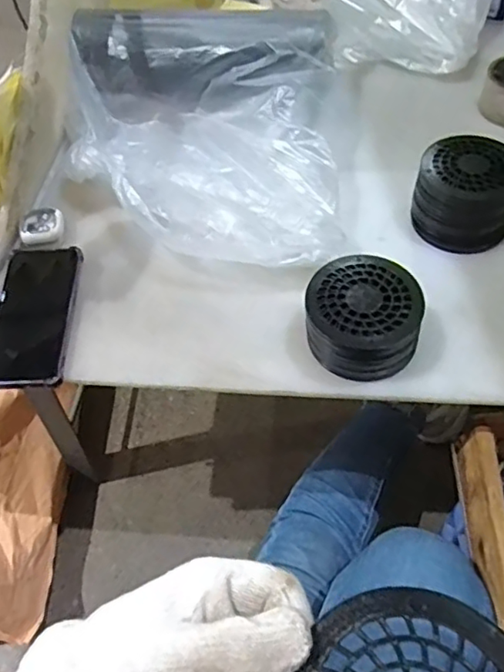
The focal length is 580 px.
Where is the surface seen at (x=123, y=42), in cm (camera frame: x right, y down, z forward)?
(-14.6, -33.5, 65.3)

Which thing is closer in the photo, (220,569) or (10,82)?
(220,569)

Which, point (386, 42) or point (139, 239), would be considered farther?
point (386, 42)

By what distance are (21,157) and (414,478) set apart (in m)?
0.647

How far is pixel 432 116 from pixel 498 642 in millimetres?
653

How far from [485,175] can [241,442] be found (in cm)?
52.2

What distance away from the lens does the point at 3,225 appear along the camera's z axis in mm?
572

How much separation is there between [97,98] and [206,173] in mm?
218

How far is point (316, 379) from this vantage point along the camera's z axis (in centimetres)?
50.9

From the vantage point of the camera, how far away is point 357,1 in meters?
0.747

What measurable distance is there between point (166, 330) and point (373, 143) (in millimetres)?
350

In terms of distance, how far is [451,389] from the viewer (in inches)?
19.77

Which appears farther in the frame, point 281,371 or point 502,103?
point 502,103

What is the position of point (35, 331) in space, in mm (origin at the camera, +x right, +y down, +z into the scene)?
(-270, -5, 712)

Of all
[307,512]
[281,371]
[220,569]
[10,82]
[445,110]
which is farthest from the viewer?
[445,110]

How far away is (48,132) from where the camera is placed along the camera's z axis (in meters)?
0.636

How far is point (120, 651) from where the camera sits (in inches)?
9.20

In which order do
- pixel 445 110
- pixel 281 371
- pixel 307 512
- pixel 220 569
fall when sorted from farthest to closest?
pixel 445 110 → pixel 307 512 → pixel 281 371 → pixel 220 569

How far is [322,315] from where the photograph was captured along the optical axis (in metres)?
0.482

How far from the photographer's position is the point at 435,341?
528 mm

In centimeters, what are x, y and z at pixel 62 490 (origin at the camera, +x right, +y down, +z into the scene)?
(-26.3, 21.4, 79.6)

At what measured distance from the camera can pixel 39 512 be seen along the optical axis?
30.21 inches
